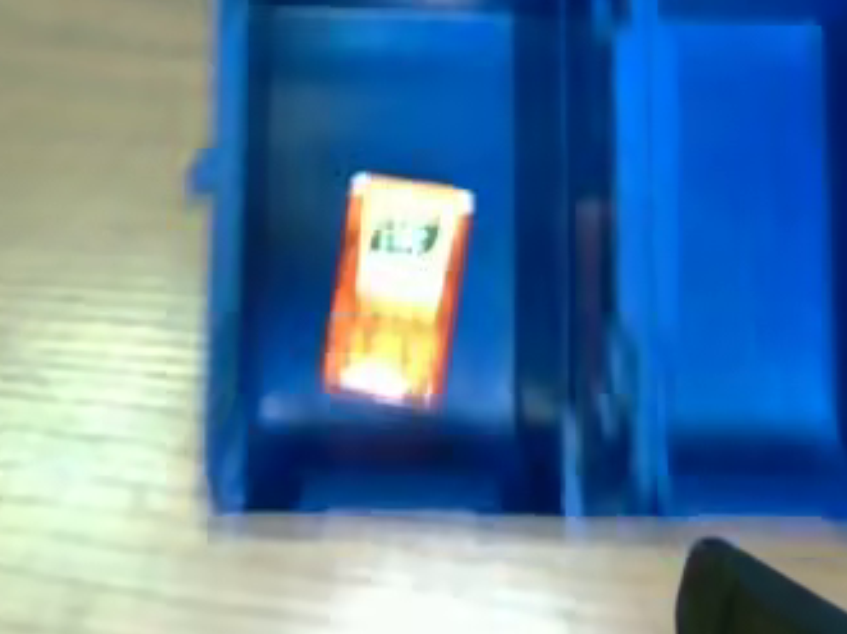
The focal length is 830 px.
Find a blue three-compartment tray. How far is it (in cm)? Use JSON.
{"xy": [766, 67], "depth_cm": 26.8}
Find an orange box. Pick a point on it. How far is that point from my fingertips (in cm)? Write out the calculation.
Where the fingertips would meet: at (314, 590), depth ≈ 9.6 cm
Orange box: at (408, 216), depth ≈ 21.5 cm
Ahead = object depth - fingertip depth = 21.5 - 9.6 = 11.9 cm
Right of the fingertips ≈ 2.5 cm
Down from the fingertips ≈ -5.3 cm
Straight-line distance = sqrt(ahead^2 + right^2 + down^2) = sqrt(11.9^2 + 2.5^2 + (-5.3)^2) = 13.3 cm
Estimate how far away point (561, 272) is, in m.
0.22
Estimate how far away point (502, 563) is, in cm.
25.5
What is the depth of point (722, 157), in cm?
26.6
